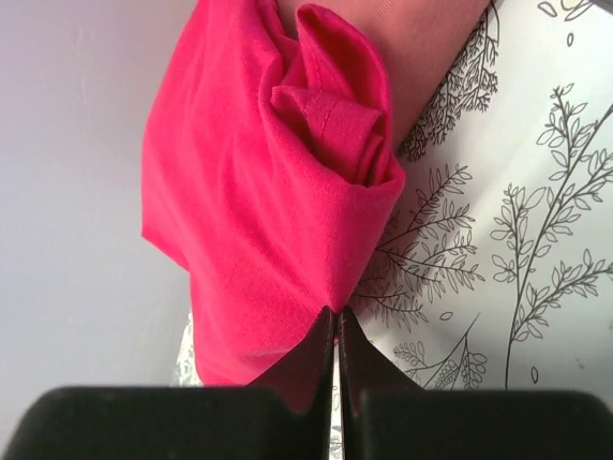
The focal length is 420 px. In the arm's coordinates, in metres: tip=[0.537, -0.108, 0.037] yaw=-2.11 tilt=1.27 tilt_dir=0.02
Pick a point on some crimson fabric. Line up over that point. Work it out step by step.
Crimson fabric: at (272, 174)
Spot straight below the gripper: (388, 314)
Gap right in the image ~ 0.000 m
Gap up in the image ~ 0.048 m
Image right, in the arm's axes = (cos(yaw), sin(yaw)) = (cos(-2.11), sin(-2.11)) = (-0.513, -0.858)
Image up, in the arm's axes = (-sin(yaw), cos(yaw)) = (0.858, -0.513)
Move = gap right * image right + gap up * image up = 0.000 * (-0.513, -0.858) + 0.048 * (0.858, -0.513) = (0.041, -0.025) m
Target = tip + move = (0.537, -0.108) + (0.041, -0.025) = (0.578, -0.133) m
Length of the move = sqrt(0.041**2 + (-0.025)**2) = 0.048 m
Lined up to begin with (within 0.02 m)? 0.048 >= 0.02, so no
